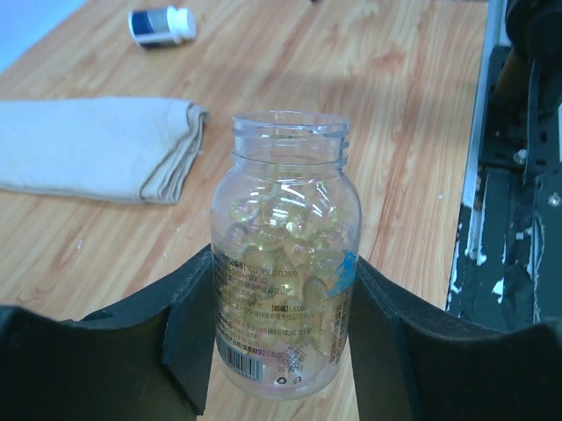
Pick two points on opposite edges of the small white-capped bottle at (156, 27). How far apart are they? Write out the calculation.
Real span ≈ 9.5 cm
Opposite edges: (130, 30), (194, 23)
Span in the image = √((194 - 130)² + (30 - 23)²) = 64 px
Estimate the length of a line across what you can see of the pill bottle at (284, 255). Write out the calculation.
Real span ≈ 4.9 cm
Opposite edges: (212, 255), (356, 255)
Span in the image = 356 - 212 = 144 px
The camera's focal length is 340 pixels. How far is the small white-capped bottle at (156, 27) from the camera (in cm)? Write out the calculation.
Depth = focal length × real span / span in the image = 340 × 9.5 / 64 = 50.5 cm
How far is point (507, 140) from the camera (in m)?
0.351
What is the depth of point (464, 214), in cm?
31.9
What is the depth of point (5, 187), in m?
0.398
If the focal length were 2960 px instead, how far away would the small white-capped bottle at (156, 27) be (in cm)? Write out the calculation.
Depth = focal length × real span / span in the image = 2960 × 9.5 / 64 = 439.4 cm
